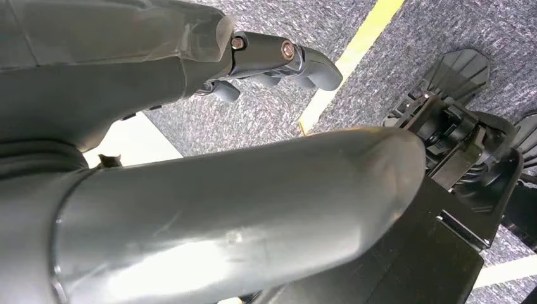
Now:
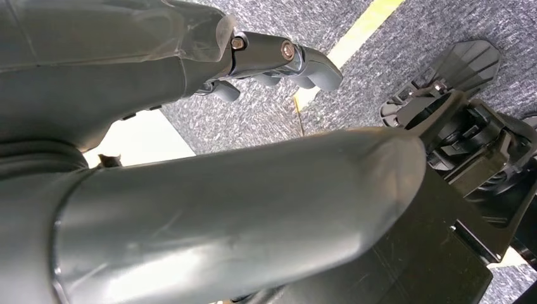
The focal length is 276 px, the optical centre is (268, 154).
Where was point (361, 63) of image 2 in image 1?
[358, 82]
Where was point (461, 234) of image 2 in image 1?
[448, 223]
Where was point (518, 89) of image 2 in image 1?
[513, 90]
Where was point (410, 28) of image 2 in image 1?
[399, 46]
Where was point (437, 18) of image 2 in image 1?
[422, 33]
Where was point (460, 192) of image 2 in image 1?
[443, 185]
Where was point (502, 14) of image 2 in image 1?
[483, 23]
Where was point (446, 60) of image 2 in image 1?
[438, 71]
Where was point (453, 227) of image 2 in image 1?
[440, 217]
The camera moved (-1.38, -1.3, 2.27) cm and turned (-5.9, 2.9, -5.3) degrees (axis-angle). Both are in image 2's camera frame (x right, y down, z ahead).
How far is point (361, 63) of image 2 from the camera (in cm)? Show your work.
In image 1: (358, 82)
Lens distortion: small
With the camera's turn undone = (358, 82) rotated by (5.9, -2.9, 5.3) degrees = (353, 60)
Disparity in x = 353 − 361 = -8 px, too small to triangulate
Depth ≈ 70.3 cm
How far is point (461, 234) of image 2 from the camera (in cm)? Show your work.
In image 1: (448, 223)
Lens distortion: small
With the camera's turn undone = (448, 223) rotated by (5.9, -2.9, 5.3) degrees = (420, 207)
Disparity in x = 420 − 461 = -41 px
Pixels from centre = 420 − 268 = 152 px
Depth = (focal length × move right − pixels from centre × move ahead) ÷ disparity = (276 × (-1.38) − 152 × 2.27) ÷ (-41) = (-380.88 − 345.04) ÷ (-41) = -725.92 ÷ (-41) = 17.7 cm
